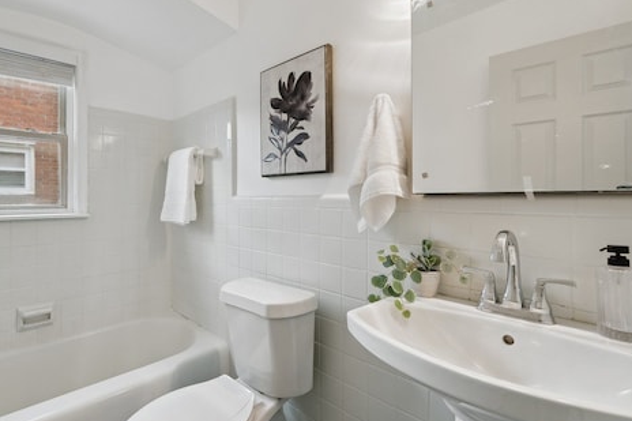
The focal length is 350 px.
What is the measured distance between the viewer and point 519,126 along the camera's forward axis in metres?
0.97

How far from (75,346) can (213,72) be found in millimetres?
1783

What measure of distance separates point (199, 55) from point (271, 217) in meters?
1.20

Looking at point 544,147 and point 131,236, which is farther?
point 131,236

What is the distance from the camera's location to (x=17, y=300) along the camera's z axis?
174 centimetres

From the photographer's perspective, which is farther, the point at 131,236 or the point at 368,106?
the point at 131,236

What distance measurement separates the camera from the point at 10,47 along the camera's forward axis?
1.66 metres

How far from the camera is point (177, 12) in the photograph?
5.47ft

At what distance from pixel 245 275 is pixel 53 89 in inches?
64.2

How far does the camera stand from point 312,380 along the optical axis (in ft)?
4.79

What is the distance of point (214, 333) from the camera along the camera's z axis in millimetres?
1975

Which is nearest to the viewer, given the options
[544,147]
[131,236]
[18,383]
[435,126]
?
[544,147]

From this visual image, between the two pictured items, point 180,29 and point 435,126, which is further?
point 180,29

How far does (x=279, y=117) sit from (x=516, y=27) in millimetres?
934

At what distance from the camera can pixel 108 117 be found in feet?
6.67

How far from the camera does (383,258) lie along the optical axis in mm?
1193

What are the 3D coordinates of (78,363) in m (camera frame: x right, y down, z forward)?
(-1.38, 0.88, 1.92)

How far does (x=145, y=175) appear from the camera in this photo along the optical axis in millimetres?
2238

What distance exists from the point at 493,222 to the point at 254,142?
1.14m

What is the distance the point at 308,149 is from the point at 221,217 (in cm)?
76

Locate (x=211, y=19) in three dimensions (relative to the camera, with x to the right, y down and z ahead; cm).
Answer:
(-55, -100, 170)

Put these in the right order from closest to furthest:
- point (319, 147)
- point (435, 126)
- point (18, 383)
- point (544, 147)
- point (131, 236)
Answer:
1. point (544, 147)
2. point (435, 126)
3. point (319, 147)
4. point (18, 383)
5. point (131, 236)

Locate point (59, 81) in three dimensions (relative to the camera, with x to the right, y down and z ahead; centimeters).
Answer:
(-152, -77, 185)
